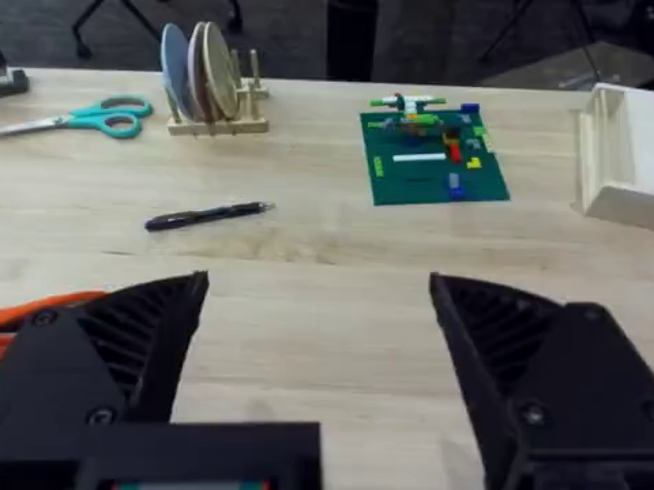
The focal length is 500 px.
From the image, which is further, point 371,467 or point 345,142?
point 345,142

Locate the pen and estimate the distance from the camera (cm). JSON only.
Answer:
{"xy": [209, 215], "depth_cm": 56.4}

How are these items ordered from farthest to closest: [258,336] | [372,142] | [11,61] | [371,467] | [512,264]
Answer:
[11,61]
[372,142]
[512,264]
[258,336]
[371,467]

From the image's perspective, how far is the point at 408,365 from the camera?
18.65 inches

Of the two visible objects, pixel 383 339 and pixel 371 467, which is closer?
pixel 371 467

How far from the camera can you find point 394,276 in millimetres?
529

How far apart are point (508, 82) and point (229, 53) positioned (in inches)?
59.71

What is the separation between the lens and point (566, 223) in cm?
57.3

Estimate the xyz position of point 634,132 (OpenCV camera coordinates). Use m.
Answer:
(0.358, -0.132, 0.589)

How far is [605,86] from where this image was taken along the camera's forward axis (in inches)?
25.11

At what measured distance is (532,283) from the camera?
52.7cm

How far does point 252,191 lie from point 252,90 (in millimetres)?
167

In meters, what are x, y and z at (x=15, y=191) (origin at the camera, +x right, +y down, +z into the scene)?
(-0.372, -0.064, 0.585)

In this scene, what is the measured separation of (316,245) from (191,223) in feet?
0.477

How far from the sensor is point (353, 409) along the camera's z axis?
0.449 m

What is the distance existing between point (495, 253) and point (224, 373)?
1.022 feet

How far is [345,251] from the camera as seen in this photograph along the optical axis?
1.792 feet

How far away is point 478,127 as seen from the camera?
0.659m
